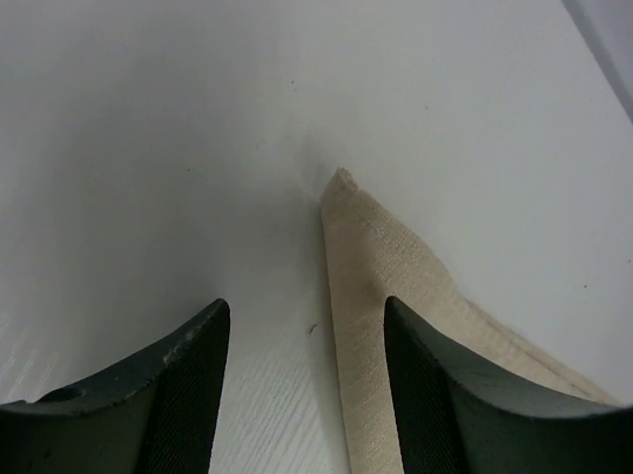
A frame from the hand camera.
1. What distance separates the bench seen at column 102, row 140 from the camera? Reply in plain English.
I'd say 123 mm.
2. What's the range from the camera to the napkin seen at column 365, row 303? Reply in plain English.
Approximately 183 mm.
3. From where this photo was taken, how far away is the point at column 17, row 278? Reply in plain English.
115 mm or so.
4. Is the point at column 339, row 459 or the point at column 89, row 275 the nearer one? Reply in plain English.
The point at column 89, row 275.
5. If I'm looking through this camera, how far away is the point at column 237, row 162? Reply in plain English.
About 146 mm.
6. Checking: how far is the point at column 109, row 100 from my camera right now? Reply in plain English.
Its depth is about 123 mm.
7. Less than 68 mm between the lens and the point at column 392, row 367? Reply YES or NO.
NO
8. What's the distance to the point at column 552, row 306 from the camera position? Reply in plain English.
Depth: 265 mm.
